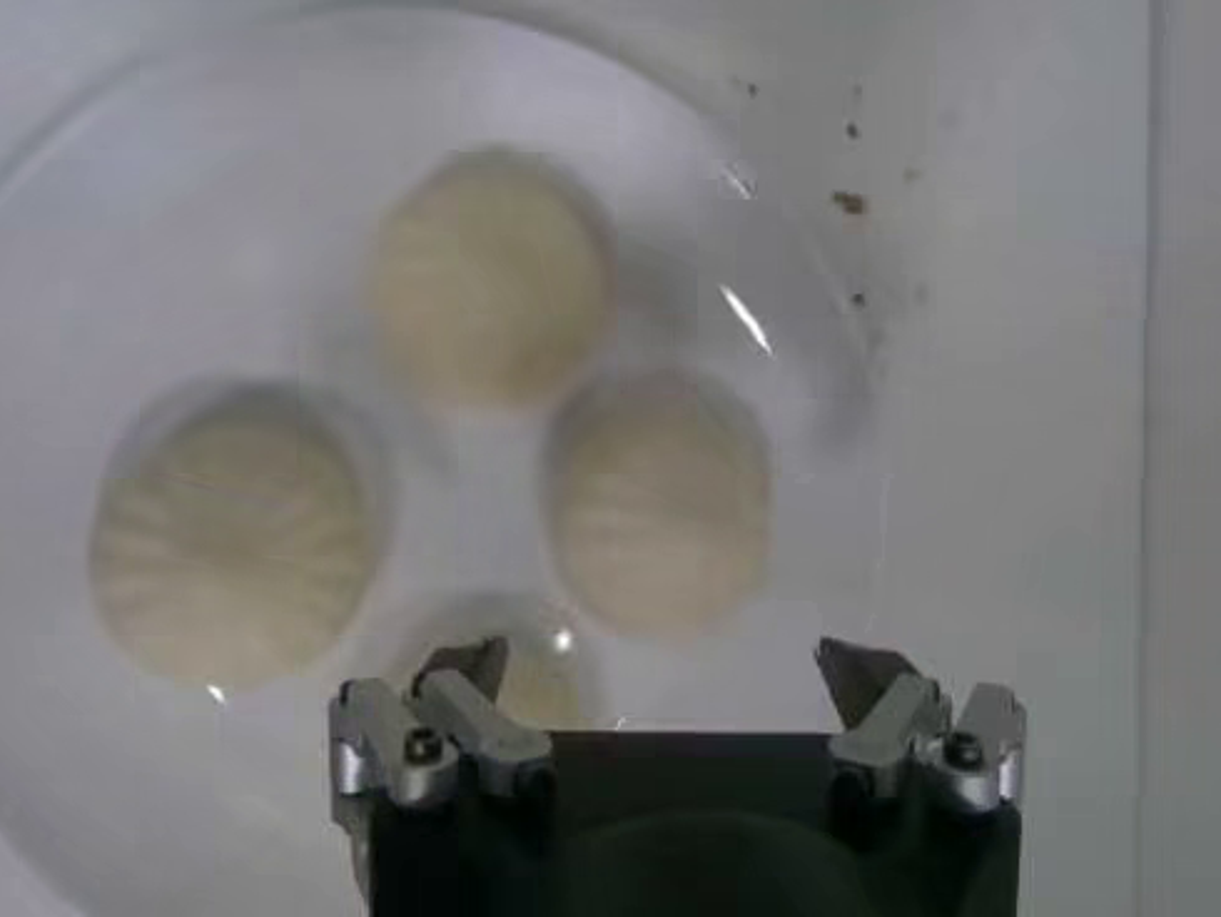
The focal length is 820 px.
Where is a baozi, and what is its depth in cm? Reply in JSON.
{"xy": [656, 492], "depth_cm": 29.7}
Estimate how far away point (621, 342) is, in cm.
29.0
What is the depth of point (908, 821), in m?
0.14
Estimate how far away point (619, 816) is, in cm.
14.1
